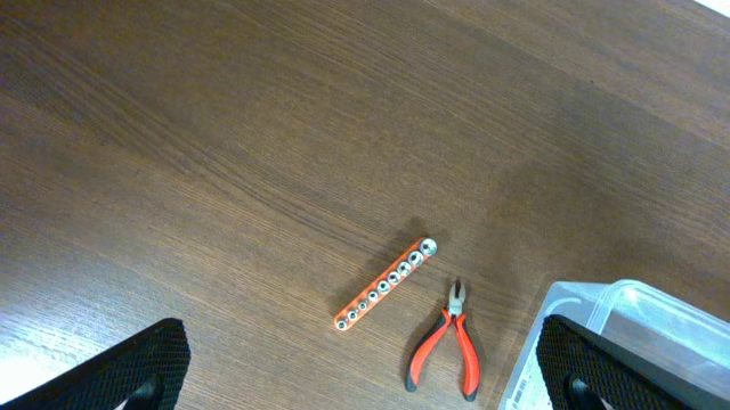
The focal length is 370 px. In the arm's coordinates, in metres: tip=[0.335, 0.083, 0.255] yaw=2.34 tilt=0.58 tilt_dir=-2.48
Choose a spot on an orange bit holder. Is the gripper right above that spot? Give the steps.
Orange bit holder: pixel (346, 320)
Going straight down, the gripper lands at: (345, 272)
Gap right in the picture ≈ 0.001 m
Gap up in the picture ≈ -0.045 m
Picture right, in the arm's axes = (cos(yaw), sin(yaw)) = (cos(2.34), sin(2.34)) = (-0.696, 0.718)
Picture up, in the arm's axes = (-sin(yaw), cos(yaw)) = (-0.718, -0.696)
Move = gap right × picture right + gap up × picture up = 0.001 × (-0.696, 0.718) + (-0.045) × (-0.718, -0.696) = (0.032, 0.032) m
Goal = tip + move = (0.335, 0.083) + (0.032, 0.032) = (0.367, 0.115) m
Distance to move = √(0.032² + 0.032²) = 0.045 m
Lined up (within 0.02 m)? 0.045 ≥ 0.02, so no
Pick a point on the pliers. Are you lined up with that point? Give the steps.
Pliers: pixel (452, 314)
Going straight down, the gripper lands at: (345, 272)
Gap right in the picture ≈ 0.102 m
Gap up in the picture ≈ -0.040 m
Picture right, in the arm's axes = (cos(yaw), sin(yaw)) = (cos(2.34), sin(2.34)) = (-0.696, 0.718)
Picture up, in the arm's axes = (-sin(yaw), cos(yaw)) = (-0.718, -0.696)
Move = gap right × picture right + gap up × picture up = 0.102 × (-0.696, 0.718) + (-0.040) × (-0.718, -0.696) = (-0.042, 0.101) m
Goal = tip + move = (0.335, 0.083) + (-0.042, 0.101) = (0.293, 0.184) m
Distance to move = √((-0.042)² + 0.101²) = 0.109 m
Lined up (within 0.02 m)? 0.109 ≥ 0.02, so no
